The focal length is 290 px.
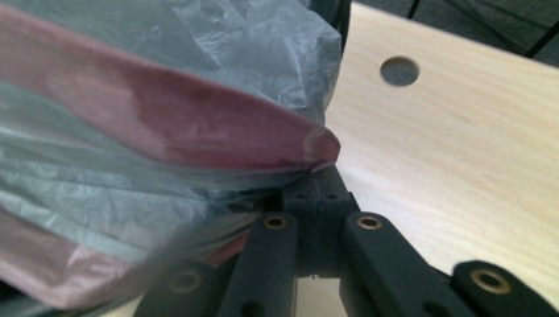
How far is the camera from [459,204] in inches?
12.28

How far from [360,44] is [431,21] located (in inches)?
38.80

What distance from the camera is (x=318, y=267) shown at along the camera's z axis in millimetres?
82

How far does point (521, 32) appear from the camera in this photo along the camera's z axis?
1.074 meters

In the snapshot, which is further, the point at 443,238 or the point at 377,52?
the point at 377,52

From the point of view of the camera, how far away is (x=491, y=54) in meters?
0.370

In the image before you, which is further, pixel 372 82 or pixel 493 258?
pixel 372 82

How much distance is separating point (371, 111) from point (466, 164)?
0.125 m

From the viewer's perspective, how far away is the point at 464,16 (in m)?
1.140

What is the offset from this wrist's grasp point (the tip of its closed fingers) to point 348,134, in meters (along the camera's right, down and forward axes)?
(0.081, -0.040, 0.254)

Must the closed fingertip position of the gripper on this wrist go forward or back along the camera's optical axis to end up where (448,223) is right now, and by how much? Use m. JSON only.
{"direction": "forward", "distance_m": 0.195}

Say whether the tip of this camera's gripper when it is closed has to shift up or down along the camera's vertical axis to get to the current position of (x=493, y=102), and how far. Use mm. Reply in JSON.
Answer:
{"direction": "up", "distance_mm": 77}

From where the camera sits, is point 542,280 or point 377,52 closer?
point 542,280

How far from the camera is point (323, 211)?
8.2cm

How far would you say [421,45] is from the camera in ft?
1.292

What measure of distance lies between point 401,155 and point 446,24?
109.8cm

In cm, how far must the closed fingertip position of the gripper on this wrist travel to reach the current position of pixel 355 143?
26.4

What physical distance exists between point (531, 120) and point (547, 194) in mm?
88

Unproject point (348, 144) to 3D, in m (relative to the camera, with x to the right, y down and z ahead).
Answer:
(0.089, -0.018, 0.361)

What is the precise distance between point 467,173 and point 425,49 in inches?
7.12

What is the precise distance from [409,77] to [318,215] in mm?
362

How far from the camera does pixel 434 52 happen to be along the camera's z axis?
15.21 inches

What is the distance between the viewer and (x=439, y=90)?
36.5 cm

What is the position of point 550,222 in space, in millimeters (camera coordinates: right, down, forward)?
(278, 65, 291)

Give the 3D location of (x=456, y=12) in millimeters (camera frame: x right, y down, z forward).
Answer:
(725, -594, 1153)
